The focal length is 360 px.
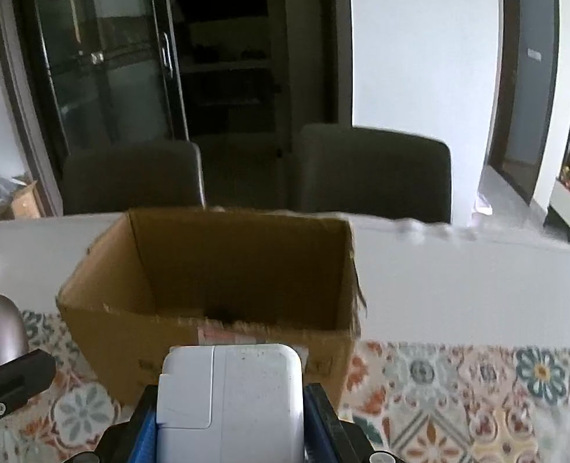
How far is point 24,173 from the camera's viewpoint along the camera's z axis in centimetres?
155.5

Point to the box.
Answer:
(106,308)

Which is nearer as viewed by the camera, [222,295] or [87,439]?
[87,439]

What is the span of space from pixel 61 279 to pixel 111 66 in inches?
51.28

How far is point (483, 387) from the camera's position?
0.34 metres

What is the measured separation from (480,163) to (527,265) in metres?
1.04

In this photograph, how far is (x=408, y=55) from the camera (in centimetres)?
122.0

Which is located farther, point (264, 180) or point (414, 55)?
point (264, 180)

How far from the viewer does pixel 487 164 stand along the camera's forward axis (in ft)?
10.88

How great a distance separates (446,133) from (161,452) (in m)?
1.56

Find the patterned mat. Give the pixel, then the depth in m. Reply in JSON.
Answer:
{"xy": [489, 424], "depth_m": 0.300}

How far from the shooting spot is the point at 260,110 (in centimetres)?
253.5

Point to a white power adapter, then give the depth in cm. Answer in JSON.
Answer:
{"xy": [231, 416], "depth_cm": 9.1}

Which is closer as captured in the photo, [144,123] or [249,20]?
[144,123]

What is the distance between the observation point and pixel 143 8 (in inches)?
49.24

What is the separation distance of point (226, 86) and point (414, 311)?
2385 mm

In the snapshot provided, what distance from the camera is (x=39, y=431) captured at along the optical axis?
274 mm

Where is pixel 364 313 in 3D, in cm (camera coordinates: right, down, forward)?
(10.4, 10.2, 44.3)

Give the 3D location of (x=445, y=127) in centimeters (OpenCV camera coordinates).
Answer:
(67.6, -45.6, 136.0)

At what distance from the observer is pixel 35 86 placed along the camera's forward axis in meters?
1.40
